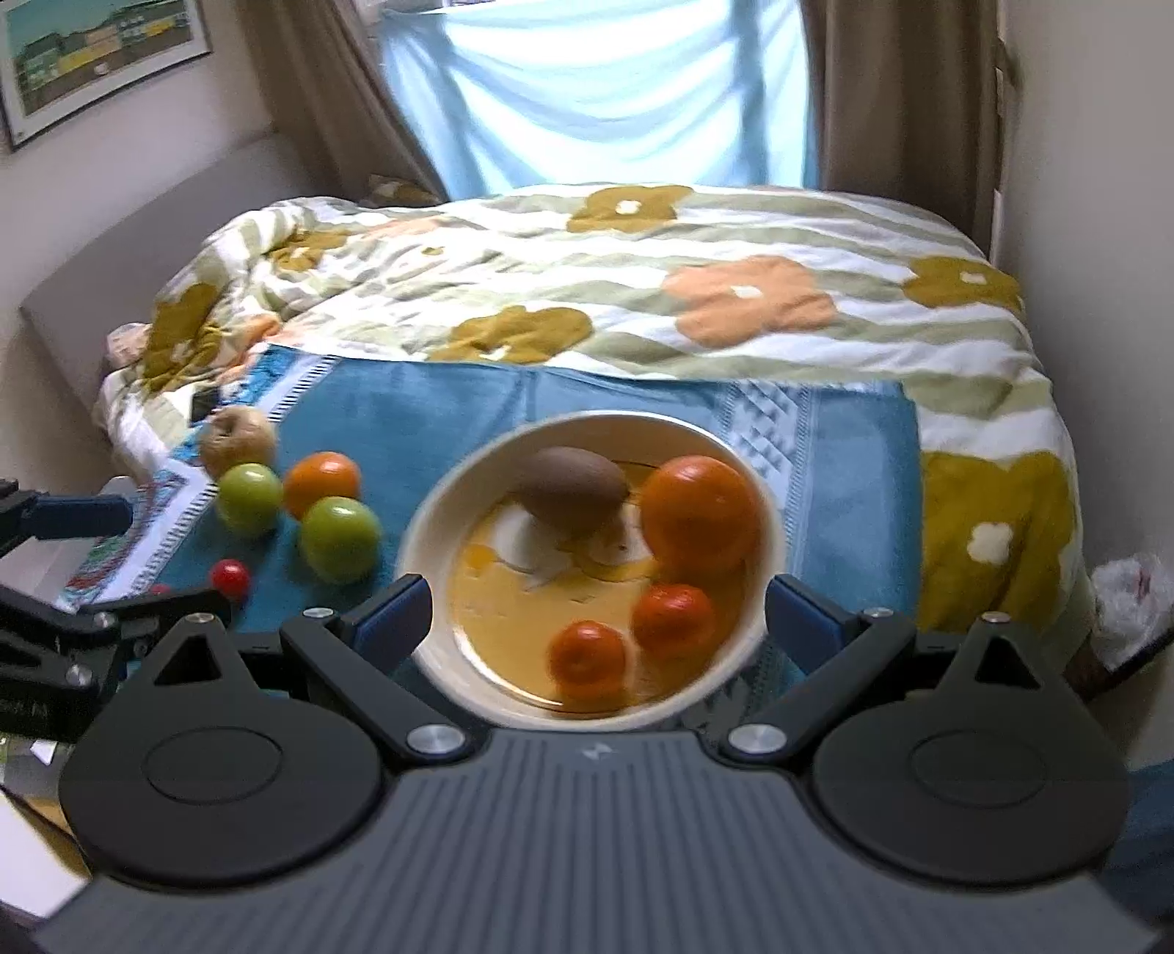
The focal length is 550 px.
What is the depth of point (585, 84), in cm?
135.9
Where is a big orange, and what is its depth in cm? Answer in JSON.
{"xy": [698, 508], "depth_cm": 25.8}
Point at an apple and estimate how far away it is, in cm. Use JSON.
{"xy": [340, 534], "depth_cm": 29.7}
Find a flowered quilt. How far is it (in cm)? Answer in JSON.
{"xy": [617, 279], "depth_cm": 93.1}
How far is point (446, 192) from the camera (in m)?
1.727
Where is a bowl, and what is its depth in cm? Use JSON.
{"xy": [478, 481], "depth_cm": 33.4}
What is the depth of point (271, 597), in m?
0.319
